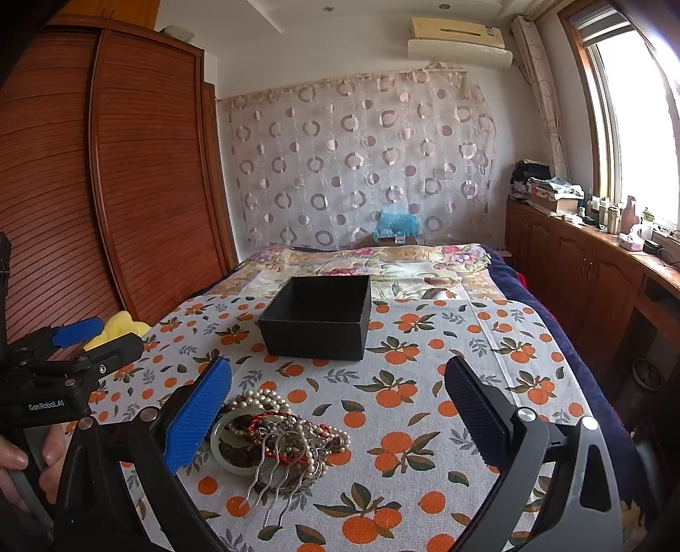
Query: What's the distance to the point at column 284, row 458 from the camera position (meters)? No need to be exact.
Result: 0.18
Query: Quick one: depth of the point at column 306, row 482 (meters)? No need to be exact.
Result: 0.16
Query: In this picture, how far from the camera is the point at column 199, row 236 (meters)? No need to be exact.
Result: 1.22
Query: Please report the distance between the lens and the point at column 155, row 284. In meters, please. No need to be exact.
Result: 0.92
Query: The point at column 501, row 243 vs the point at column 446, row 490: is the first one farther from the camera?
Result: yes
Query: Estimate the camera's range to the point at column 509, row 227. In meters, please. No need to be exact.
Result: 1.84
Query: Estimate how far the point at column 306, row 482 lies from the point at column 199, row 236 in the physical scene. In meters, please. No need to be exact.
Result: 1.34
